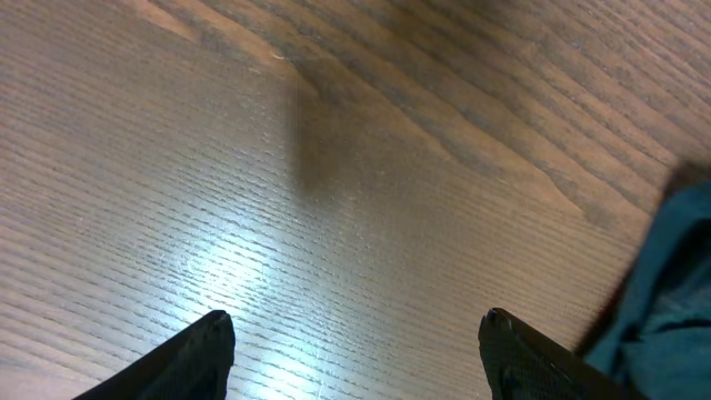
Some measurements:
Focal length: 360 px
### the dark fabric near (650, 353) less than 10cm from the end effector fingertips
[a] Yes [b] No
[b]

